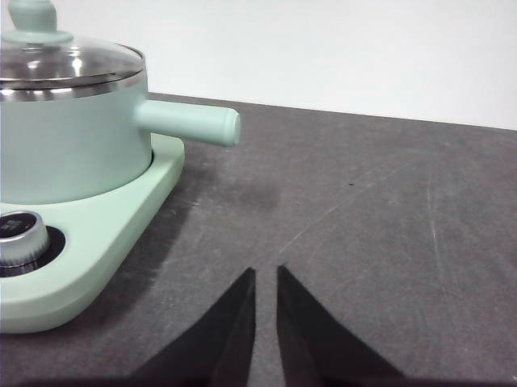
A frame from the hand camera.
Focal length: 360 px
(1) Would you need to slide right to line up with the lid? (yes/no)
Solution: No
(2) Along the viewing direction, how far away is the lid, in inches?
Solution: Approx. 10.2 inches
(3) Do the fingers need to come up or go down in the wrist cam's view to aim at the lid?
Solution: Up
